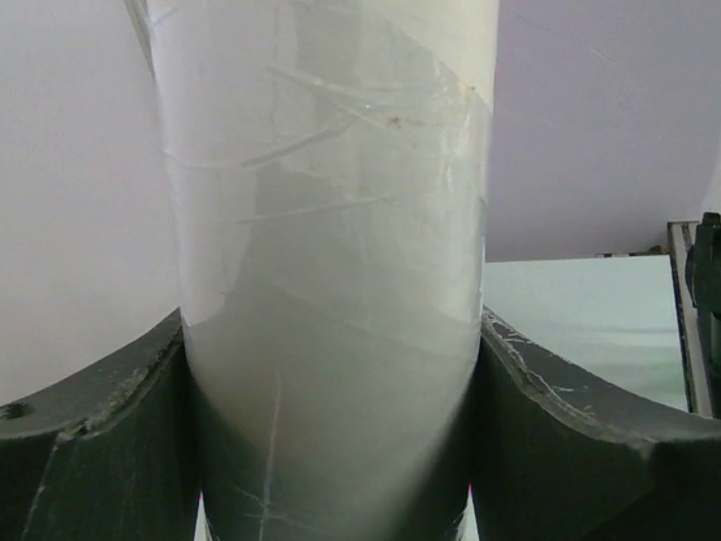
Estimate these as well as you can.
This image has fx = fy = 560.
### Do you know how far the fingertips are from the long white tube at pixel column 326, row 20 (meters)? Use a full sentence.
From the fingertips, the distance to the long white tube at pixel column 326, row 20 comes to 0.089 m.

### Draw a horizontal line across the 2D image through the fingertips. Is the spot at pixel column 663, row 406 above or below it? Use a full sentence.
In the 2D image, the spot at pixel column 663, row 406 is below the fingertips.

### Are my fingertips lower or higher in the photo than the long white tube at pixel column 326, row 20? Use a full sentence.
In the photo, the fingertips appear lower than the long white tube at pixel column 326, row 20.

